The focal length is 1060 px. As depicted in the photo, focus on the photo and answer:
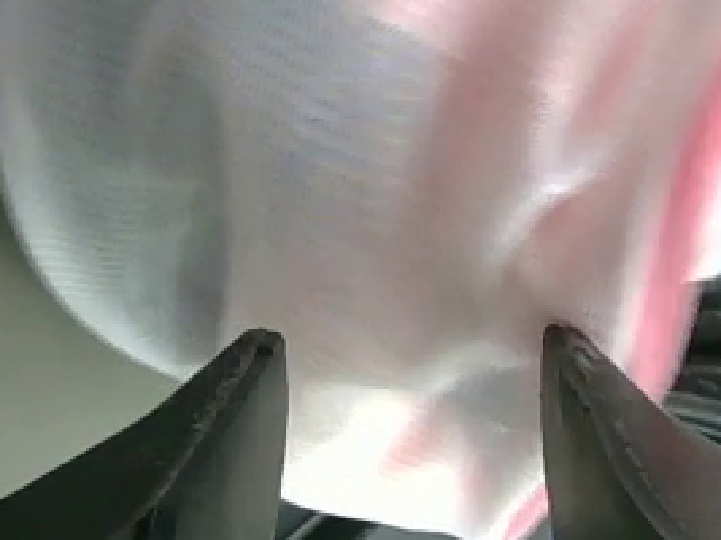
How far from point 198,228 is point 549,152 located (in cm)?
6.0

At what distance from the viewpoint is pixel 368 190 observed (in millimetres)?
144

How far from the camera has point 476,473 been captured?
0.18 meters

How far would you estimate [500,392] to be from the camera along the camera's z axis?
0.16m

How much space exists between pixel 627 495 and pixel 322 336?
7.7 centimetres

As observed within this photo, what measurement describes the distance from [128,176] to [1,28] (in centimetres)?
3.0

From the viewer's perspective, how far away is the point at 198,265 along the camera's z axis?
17.0 centimetres

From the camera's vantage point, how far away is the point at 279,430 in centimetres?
14.6

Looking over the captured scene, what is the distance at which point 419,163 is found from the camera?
0.14 metres

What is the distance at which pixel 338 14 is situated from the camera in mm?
140

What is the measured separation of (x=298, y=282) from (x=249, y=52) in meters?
0.03

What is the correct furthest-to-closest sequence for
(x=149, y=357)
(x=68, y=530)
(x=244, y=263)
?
(x=149, y=357) > (x=244, y=263) > (x=68, y=530)

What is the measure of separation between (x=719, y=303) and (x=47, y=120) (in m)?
0.11

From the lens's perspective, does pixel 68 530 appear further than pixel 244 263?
No

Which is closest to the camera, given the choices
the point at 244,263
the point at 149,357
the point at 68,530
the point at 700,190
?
the point at 68,530

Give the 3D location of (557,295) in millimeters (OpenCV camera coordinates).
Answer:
(26, 3, 139)

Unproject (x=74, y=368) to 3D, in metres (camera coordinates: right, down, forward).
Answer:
(-0.060, 0.021, 0.226)

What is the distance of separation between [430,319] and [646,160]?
0.04m

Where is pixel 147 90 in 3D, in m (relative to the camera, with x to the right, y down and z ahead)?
(-0.032, -0.027, 0.159)

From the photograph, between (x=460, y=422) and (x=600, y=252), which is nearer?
(x=600, y=252)

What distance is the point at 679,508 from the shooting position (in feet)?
0.28

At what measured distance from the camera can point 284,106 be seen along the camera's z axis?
0.14 meters
